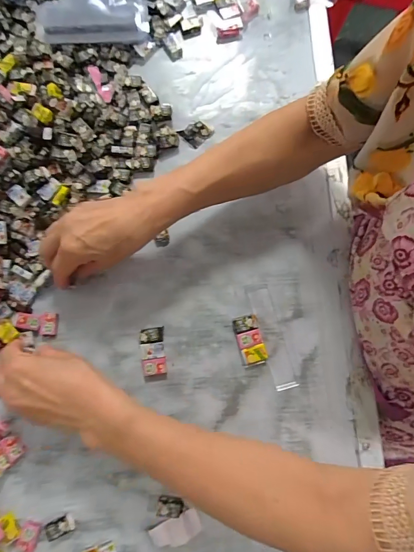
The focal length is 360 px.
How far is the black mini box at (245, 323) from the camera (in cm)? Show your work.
Endpoints: (232, 327), (257, 320)
Physical size ≈ 2.9 cm
Apparent size = √((257 − 232)² + (327 − 320)²) = 26 px
Distance from the camera = focal length × physical size ÷ apparent size = 360 × 2.9 ÷ 26 = 40.2 cm
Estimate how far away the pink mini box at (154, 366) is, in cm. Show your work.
Endpoints: (142, 369), (166, 364)
Physical size ≈ 2.8 cm
Apparent size = √((166 − 142)² + (369 − 364)²) = 25 px
Distance from the camera = focal length × physical size ÷ apparent size = 360 × 2.8 ÷ 25 = 40.3 cm
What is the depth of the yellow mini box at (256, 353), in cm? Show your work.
Endpoints: (242, 359), (267, 351)
Physical size ≈ 2.9 cm
Apparent size = √((267 − 242)² + (359 − 351)²) = 26 px
Distance from the camera = focal length × physical size ÷ apparent size = 360 × 2.9 ÷ 26 = 40.2 cm
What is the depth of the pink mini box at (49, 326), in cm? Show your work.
Endpoints: (48, 312), (48, 337)
Physical size ≈ 2.9 cm
Apparent size = 337 − 312 = 25 px
Distance from the camera = focal length × physical size ÷ apparent size = 360 × 2.9 ÷ 25 = 41.8 cm
